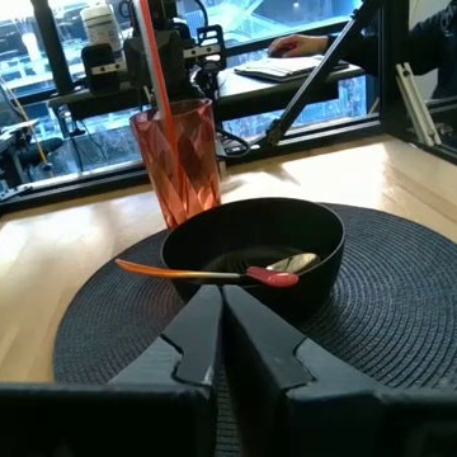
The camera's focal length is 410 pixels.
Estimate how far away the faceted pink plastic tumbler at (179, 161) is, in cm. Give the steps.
Physical span ≈ 7.6 cm
Endpoints: (148, 173), (214, 150)
Span in the image = √((214 − 148)² + (173 − 150)²) = 70 px
Depth = focal length × physical span ÷ span in the image = 410 × 7.6 ÷ 70 = 44.5 cm
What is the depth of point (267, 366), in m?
0.065
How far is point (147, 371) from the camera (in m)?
0.062
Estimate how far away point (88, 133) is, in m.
1.245
